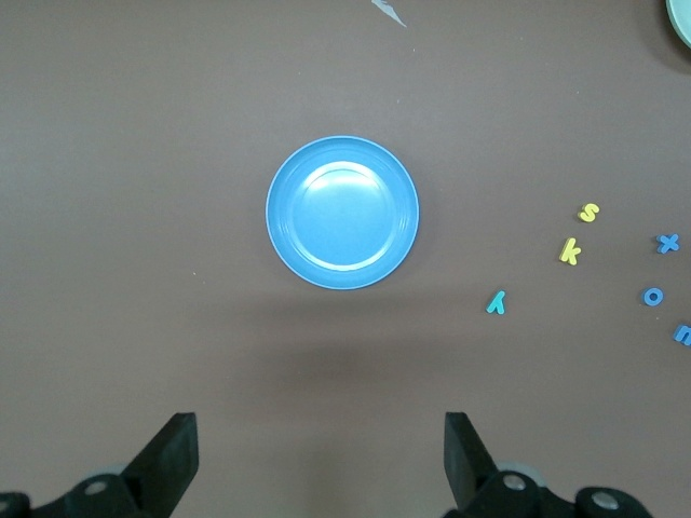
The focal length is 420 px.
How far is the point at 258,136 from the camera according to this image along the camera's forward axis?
55.0 cm

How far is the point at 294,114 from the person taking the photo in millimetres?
546

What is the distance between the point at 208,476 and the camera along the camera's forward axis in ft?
2.04

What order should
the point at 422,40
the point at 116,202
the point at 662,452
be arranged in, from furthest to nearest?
the point at 662,452, the point at 116,202, the point at 422,40

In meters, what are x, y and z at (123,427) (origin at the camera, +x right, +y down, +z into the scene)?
(-0.334, 0.243, 0.614)

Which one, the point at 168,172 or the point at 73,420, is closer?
the point at 168,172

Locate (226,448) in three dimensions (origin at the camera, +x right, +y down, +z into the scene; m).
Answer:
(-0.182, 0.274, 0.616)

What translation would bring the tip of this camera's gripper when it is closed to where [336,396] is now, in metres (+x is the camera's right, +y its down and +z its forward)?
(-0.008, 0.129, 0.436)

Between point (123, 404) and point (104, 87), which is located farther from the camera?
point (123, 404)

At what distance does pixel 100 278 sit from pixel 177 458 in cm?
53.8

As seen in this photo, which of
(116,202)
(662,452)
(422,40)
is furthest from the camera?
(662,452)

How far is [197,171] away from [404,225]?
0.29 m

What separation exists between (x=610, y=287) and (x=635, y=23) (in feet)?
1.11

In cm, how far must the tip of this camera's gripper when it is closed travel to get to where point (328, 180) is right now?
42.5

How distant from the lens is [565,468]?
610 millimetres

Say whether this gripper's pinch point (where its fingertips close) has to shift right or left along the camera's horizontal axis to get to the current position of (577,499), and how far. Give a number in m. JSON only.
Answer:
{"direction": "right", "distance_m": 0.066}

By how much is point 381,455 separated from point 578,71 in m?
0.59

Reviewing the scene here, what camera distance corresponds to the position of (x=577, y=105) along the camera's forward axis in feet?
1.76

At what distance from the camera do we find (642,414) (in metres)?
0.60

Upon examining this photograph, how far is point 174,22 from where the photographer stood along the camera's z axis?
1.744 feet

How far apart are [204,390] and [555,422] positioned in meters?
0.51

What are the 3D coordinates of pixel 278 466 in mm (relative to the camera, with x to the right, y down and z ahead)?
(-105, 302, 618)

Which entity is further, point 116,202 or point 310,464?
point 310,464

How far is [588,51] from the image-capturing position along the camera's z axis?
0.53m

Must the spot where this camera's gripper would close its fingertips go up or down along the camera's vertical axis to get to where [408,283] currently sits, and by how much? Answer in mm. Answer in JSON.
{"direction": "up", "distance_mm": 35}

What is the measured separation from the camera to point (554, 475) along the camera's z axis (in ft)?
2.01

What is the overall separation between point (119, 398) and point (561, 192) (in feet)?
2.26
